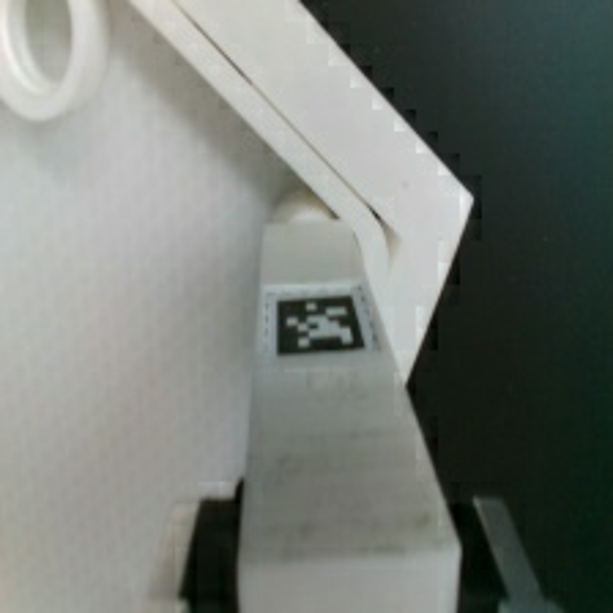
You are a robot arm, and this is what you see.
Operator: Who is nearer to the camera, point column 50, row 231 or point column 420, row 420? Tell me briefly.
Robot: Point column 50, row 231, it seems.
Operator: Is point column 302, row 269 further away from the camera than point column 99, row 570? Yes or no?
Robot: No
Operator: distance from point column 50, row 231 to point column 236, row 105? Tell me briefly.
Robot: Best guess: 8.5 cm.
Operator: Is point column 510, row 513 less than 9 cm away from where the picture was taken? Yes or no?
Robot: No
